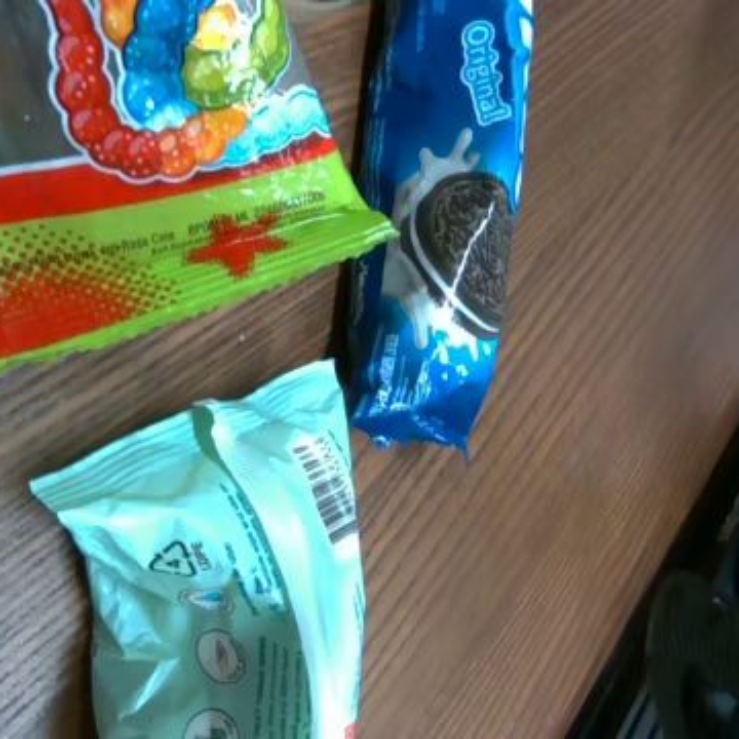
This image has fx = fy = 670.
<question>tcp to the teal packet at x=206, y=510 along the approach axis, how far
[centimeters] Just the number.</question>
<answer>3.6</answer>
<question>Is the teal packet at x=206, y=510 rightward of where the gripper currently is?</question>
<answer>No</answer>
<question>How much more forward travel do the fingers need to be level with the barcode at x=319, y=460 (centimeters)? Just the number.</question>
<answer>6.3</answer>
